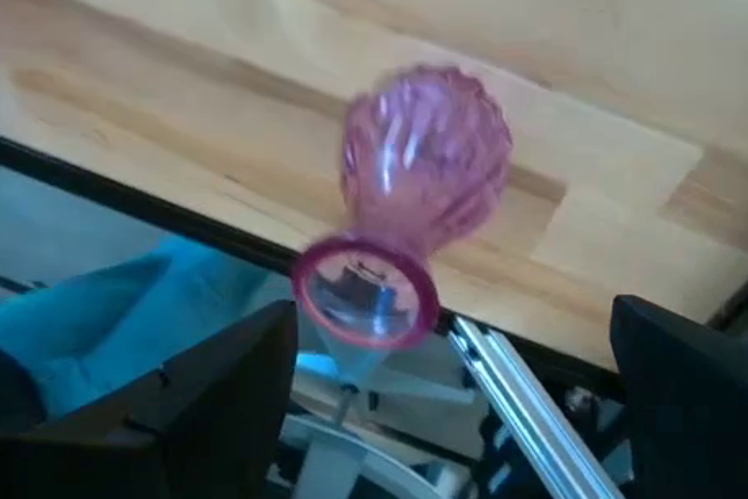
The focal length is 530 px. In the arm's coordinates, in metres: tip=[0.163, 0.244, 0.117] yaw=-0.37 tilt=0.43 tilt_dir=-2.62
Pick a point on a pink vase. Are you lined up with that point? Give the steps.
Pink vase: pixel (419, 180)
Where the gripper would land: (524, 77)
Error right in the picture ≈ -0.021 m
Error up in the picture ≈ -0.003 m
Picture right, in the arm's axes = (cos(yaw), sin(yaw)) = (cos(-0.37), sin(-0.37)) = (0.932, -0.362)
Picture up, in the arm's axes = (-sin(yaw), cos(yaw)) = (0.362, 0.932)
Move = error right * picture right + error up * picture up = -0.021 * (0.932, -0.362) + (-0.003) * (0.362, 0.932) = (-0.021, 0.005) m
Target = tip + move = (0.163, 0.244) + (-0.021, 0.005) = (0.142, 0.249) m
Distance to move = sqrt((-0.021)^2 + 0.005^2) = 0.022 m
Lined up (within 0.02 m)? 0.022 >= 0.02, so no
